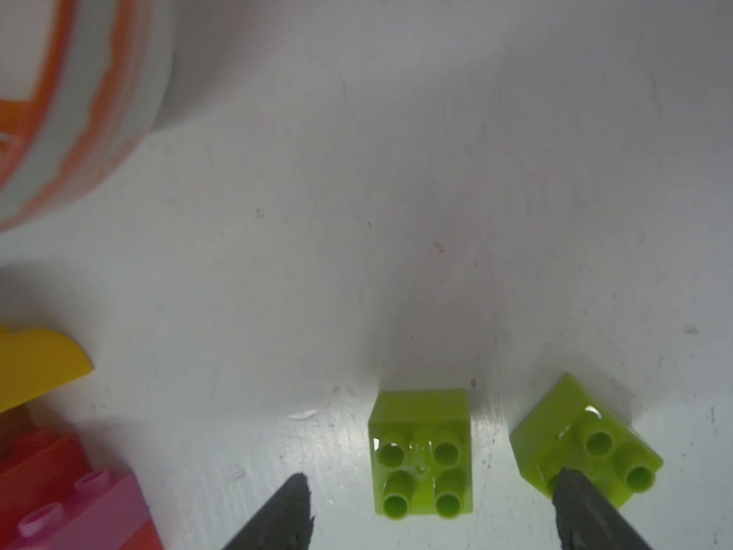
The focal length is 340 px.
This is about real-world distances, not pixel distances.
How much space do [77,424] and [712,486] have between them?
23.3cm

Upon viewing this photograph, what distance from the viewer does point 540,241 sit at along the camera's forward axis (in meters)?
0.10

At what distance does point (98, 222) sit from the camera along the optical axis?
12.4 centimetres

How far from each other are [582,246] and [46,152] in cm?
13.4

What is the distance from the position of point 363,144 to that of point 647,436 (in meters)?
0.13

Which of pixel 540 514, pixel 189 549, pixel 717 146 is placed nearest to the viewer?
pixel 717 146

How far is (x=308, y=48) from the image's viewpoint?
10.5 cm

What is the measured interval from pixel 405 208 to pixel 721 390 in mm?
121

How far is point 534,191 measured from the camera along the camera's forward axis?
102mm

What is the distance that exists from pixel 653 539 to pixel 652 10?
0.544ft

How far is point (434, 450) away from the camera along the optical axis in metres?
0.10

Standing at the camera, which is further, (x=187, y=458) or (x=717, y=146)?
(x=187, y=458)

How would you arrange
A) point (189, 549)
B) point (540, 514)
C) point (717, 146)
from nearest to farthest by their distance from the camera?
point (717, 146), point (540, 514), point (189, 549)

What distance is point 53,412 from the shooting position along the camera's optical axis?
0.14 m

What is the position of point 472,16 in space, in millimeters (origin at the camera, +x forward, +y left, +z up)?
(98, -31, 69)

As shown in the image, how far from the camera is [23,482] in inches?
4.88

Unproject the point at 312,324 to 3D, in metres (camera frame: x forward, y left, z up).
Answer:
(0.119, 0.017, -0.016)

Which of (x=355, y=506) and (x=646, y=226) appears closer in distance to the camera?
(x=646, y=226)

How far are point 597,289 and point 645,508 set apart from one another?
81mm

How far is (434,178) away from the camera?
10.6 cm

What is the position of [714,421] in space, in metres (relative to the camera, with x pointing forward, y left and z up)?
(0.102, -0.120, -0.047)

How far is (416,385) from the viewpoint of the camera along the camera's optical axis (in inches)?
4.61
